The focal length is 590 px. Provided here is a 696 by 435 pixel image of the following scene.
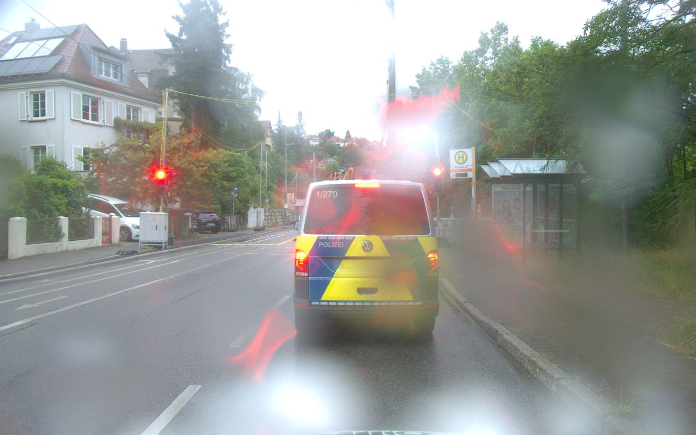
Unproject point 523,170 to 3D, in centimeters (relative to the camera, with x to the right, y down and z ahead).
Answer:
(428, -104, 1479)

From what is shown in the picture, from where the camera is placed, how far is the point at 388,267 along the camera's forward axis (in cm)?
699

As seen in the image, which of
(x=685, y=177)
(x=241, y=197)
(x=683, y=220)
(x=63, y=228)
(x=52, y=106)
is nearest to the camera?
(x=683, y=220)

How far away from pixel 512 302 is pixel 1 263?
14.0 meters

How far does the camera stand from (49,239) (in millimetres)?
18752

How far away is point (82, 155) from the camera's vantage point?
3480 cm

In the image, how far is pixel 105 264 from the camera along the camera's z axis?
16.9m

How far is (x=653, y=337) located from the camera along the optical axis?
6.71 metres

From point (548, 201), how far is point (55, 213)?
1584 centimetres

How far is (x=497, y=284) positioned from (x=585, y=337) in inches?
206

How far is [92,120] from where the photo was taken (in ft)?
118

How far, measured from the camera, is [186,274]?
14.5 m

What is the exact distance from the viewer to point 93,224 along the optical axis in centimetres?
2186

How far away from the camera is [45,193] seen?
748 inches

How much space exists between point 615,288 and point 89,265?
13316mm

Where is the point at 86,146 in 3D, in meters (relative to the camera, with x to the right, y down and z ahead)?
(-16.07, -3.84, 35.14)

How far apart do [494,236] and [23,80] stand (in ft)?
95.8

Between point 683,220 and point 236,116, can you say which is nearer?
point 683,220

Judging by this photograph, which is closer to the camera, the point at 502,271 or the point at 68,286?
the point at 68,286

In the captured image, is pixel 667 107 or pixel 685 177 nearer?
pixel 667 107

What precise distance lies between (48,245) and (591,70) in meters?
16.4

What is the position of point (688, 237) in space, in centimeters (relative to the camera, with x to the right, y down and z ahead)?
(1027, 68, 1795)

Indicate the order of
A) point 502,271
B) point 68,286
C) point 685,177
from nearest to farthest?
point 68,286 < point 502,271 < point 685,177
